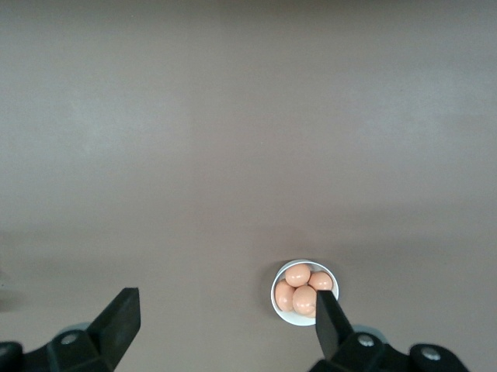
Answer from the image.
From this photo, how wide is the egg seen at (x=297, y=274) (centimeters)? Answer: 4.5
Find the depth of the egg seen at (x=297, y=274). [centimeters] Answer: 51.3
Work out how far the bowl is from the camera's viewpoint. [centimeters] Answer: 52.5
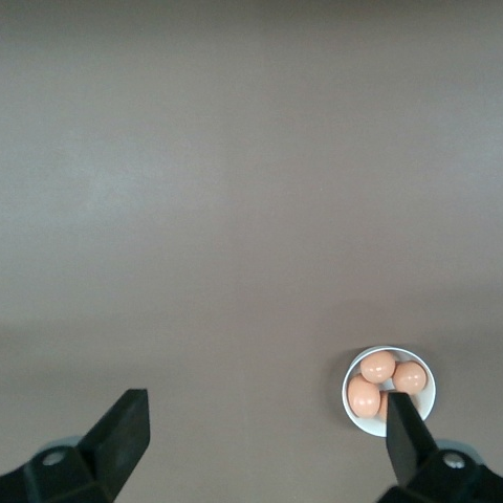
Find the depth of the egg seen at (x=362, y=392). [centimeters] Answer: 51.2
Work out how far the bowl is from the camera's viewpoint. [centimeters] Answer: 51.7
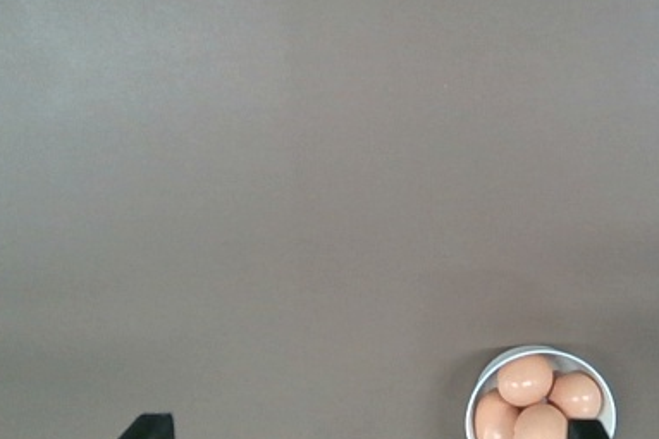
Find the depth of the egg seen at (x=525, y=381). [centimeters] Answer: 51.3
